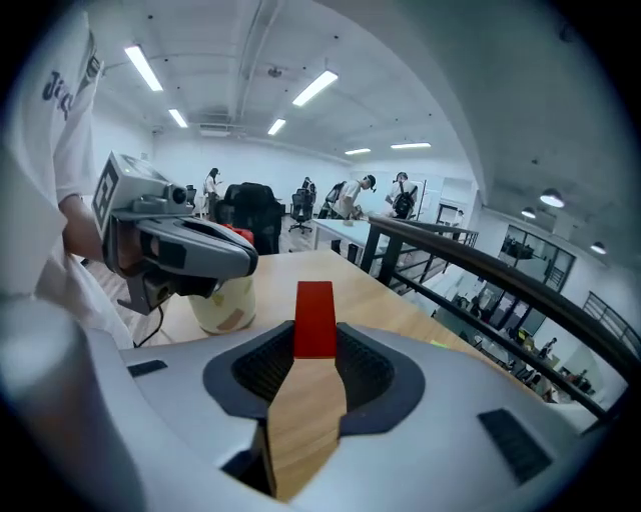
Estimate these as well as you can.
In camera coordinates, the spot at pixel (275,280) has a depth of 58.0 centimeters.
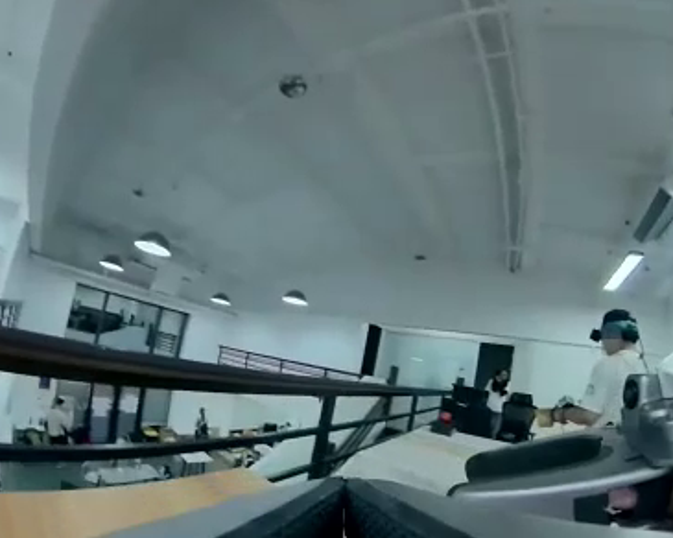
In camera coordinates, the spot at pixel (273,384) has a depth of 85.9 centimeters.
